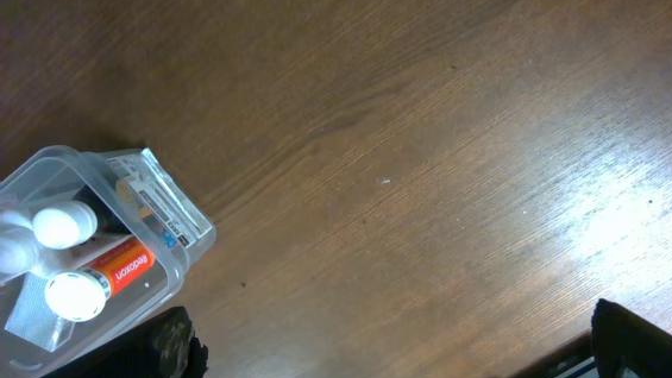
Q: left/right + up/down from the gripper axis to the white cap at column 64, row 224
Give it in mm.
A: left 207 and down 55
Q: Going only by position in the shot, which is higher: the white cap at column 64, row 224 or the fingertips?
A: the white cap at column 64, row 224
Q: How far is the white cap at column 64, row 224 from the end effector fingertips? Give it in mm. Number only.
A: 259
